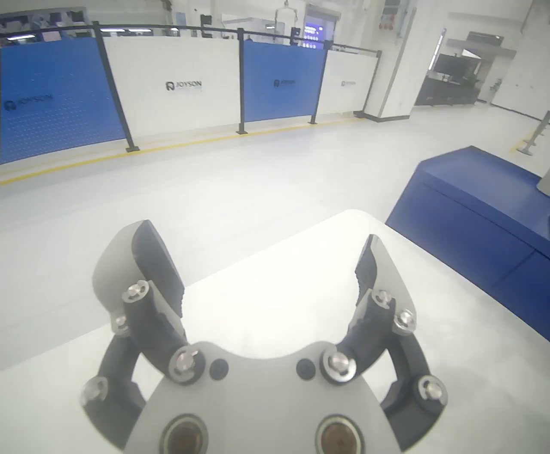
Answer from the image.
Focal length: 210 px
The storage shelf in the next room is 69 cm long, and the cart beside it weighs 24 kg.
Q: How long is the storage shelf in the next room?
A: 69 cm
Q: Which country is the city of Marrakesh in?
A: Morocco
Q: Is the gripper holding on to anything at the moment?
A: No, its fingers are open and there is nothing between them but the white surface beyond.
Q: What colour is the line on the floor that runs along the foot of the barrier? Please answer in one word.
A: Yellow
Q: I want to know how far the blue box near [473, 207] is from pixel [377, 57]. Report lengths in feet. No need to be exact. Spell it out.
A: fifteen feet
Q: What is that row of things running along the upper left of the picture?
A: It is a barrier made of alternating blue and white panels held between dark posts.
